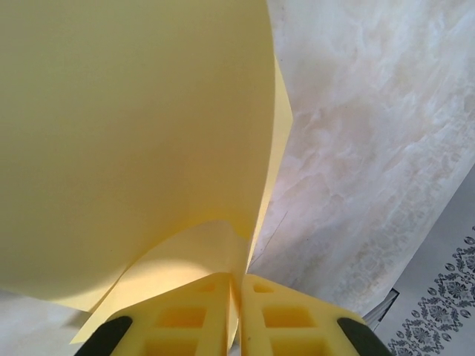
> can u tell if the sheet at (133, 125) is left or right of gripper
left
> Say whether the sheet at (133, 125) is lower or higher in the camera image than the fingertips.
higher
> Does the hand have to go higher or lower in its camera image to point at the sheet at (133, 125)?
up
